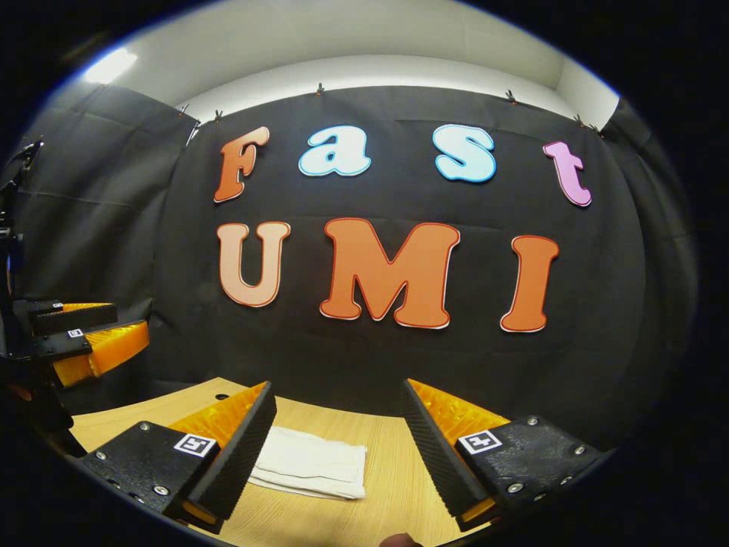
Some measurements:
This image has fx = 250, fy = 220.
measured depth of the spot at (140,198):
61.3 centimetres
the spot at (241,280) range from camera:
67.7 centimetres
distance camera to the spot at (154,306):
63.2 centimetres
